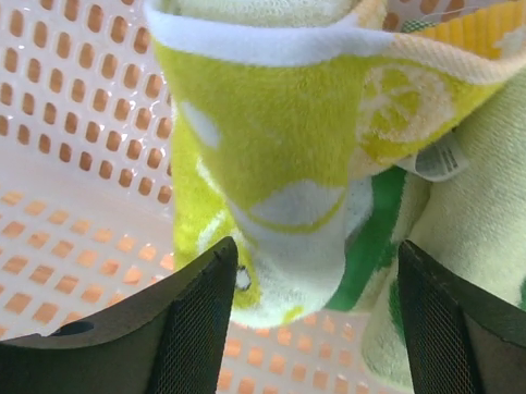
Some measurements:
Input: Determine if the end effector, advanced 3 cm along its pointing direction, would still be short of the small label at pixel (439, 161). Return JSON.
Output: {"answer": false}
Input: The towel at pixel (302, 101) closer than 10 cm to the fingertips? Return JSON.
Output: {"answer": true}
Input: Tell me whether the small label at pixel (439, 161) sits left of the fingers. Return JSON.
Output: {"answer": false}
